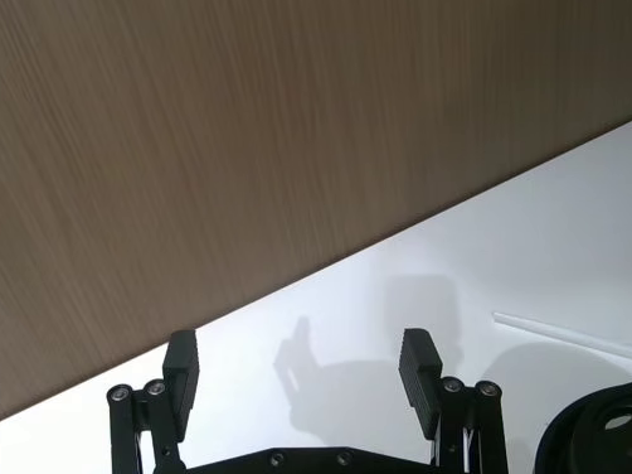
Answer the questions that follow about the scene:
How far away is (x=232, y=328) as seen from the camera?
0.405m

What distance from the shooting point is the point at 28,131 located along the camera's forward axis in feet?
0.987

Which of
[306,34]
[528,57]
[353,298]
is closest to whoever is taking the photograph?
[306,34]

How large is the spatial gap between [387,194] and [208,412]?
251 millimetres

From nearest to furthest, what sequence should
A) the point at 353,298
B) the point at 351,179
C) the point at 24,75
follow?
1. the point at 24,75
2. the point at 353,298
3. the point at 351,179

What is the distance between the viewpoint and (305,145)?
0.404 metres

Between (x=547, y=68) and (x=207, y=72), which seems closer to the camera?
(x=207, y=72)

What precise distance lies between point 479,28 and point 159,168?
0.303m

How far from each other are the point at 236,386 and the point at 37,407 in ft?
0.528

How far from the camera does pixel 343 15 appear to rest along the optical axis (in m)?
0.378

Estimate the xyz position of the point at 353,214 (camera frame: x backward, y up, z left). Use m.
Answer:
(-0.455, 0.020, -0.033)

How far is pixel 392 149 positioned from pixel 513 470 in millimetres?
277

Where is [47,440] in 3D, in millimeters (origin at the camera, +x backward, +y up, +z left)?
(-331, -143, 189)

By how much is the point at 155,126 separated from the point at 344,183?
0.170 m

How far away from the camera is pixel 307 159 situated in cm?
40.9

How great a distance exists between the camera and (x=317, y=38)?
1.228 feet

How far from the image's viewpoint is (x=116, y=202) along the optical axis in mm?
345

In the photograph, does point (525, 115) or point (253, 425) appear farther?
point (525, 115)

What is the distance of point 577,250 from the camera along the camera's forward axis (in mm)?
408

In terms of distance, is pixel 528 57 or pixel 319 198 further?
pixel 528 57

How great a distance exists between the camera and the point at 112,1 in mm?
299

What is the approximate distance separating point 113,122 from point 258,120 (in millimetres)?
106

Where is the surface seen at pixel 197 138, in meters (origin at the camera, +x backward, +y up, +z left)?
(-0.357, 0.072, 0.087)
